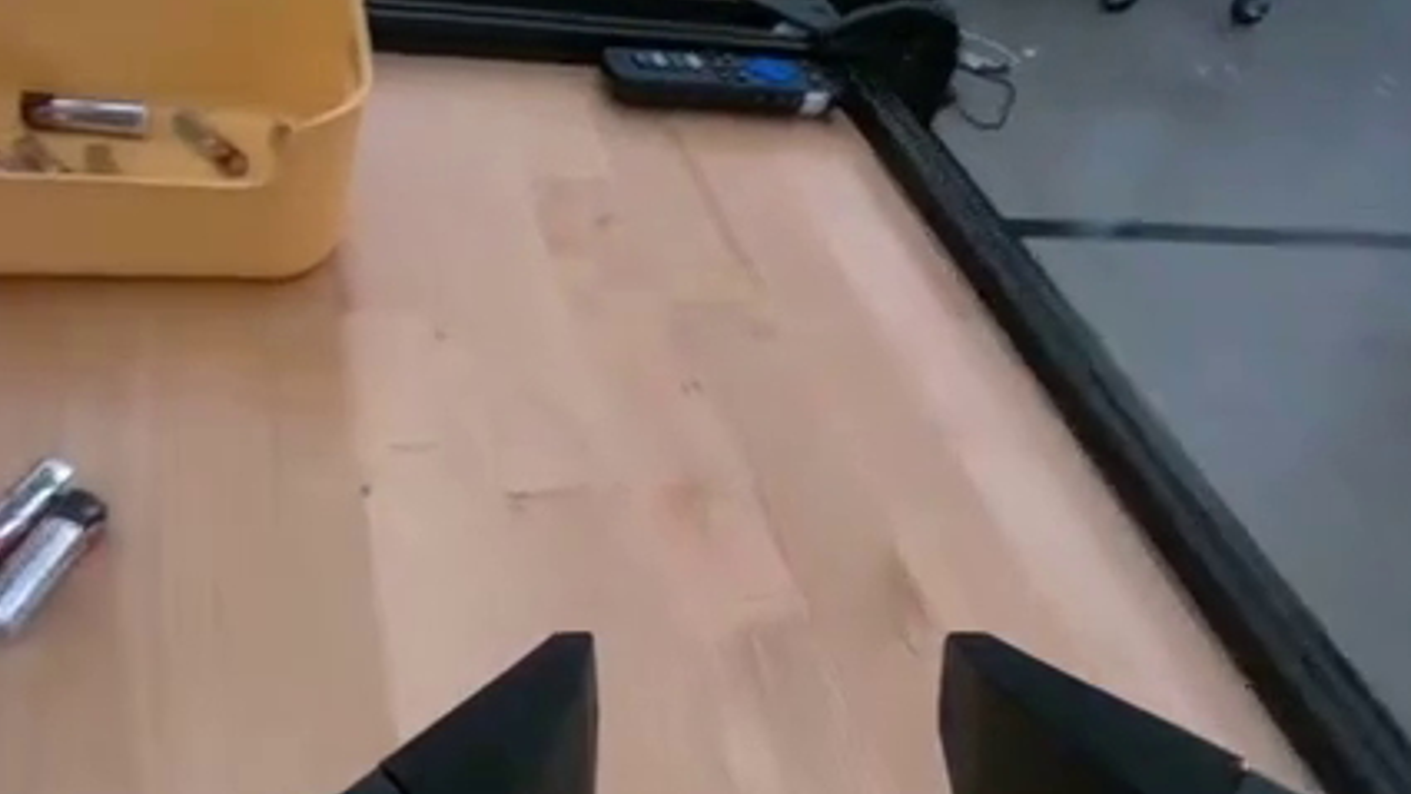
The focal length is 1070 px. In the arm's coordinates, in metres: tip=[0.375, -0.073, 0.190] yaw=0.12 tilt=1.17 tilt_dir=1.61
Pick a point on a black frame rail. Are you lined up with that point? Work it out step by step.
Black frame rail: at (1097, 387)
Where the gripper would land if lowered vertically: below the picture
Error right in the picture: about 0.209 m
Error up in the picture: about 0.301 m
Picture right, in the arm's axes = (cos(yaw), sin(yaw)) = (cos(0.12), sin(0.12)) = (0.993, 0.120)
Picture up, in the arm's axes = (-sin(yaw), cos(yaw)) = (-0.120, 0.993)
Move = error right * picture right + error up * picture up = 0.209 * (0.993, 0.120) + 0.301 * (-0.120, 0.993) = (0.171, 0.324) m
Target = tip + move = (0.375, -0.073) + (0.171, 0.324) = (0.546, 0.251) m
Length of the move = sqrt(0.171^2 + 0.324^2) = 0.366 m
Lined up (within 0.02 m)? 0.366 >= 0.02, so no
